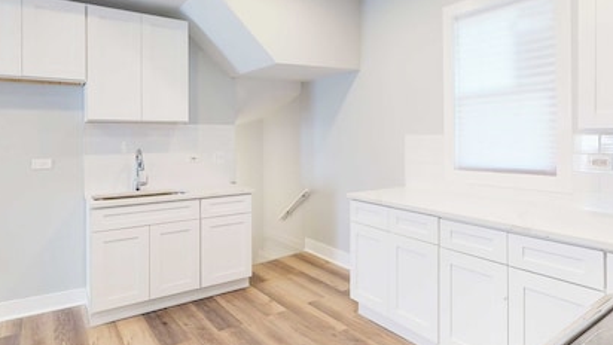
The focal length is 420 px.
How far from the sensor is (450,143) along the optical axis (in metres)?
3.02

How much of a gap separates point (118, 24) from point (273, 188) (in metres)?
2.45

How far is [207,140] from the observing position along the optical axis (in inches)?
160

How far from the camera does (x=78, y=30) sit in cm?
318

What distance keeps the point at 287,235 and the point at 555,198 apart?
314 cm

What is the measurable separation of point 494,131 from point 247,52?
2089 millimetres

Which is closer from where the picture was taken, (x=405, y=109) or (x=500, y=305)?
(x=500, y=305)

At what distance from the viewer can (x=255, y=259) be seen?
4.65m

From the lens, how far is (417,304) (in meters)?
2.57

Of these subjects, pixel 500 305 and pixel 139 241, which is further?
pixel 139 241

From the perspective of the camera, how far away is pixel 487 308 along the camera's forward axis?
2138 mm

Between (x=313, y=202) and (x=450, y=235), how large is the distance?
2475 millimetres

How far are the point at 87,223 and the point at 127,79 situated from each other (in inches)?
44.5

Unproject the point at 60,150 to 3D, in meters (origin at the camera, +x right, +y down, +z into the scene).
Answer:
(-1.91, -0.19, 3.48)

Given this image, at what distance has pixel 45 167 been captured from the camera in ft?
11.3

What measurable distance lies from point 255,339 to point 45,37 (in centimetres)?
256

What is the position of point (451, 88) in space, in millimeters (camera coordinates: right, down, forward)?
(1085, -626, 2976)

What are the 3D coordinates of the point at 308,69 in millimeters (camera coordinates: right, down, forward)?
(32, -954, 3781)

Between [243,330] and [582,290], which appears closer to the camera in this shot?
[582,290]

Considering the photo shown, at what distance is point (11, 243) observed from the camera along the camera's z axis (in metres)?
3.39

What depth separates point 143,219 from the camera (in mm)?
3280

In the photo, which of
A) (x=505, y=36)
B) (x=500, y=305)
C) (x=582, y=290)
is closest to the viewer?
(x=582, y=290)

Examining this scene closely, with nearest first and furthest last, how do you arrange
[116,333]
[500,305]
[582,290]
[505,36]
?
[582,290] → [500,305] → [505,36] → [116,333]
